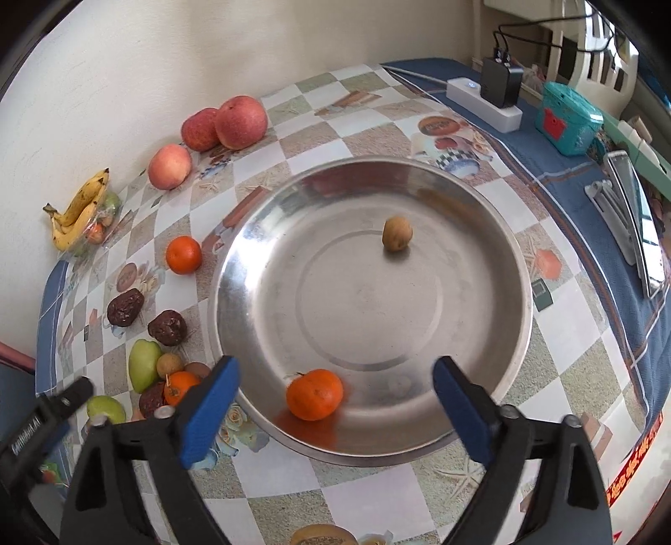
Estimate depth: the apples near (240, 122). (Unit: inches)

About 10.4 in

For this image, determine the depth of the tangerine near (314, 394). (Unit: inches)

About 5.7 in

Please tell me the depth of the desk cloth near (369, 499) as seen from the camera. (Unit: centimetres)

About 13.3 cm

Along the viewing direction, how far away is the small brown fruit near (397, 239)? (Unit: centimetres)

About 18.9 cm

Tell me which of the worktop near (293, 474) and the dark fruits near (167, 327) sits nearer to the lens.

The worktop

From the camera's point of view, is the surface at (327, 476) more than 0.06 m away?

Yes

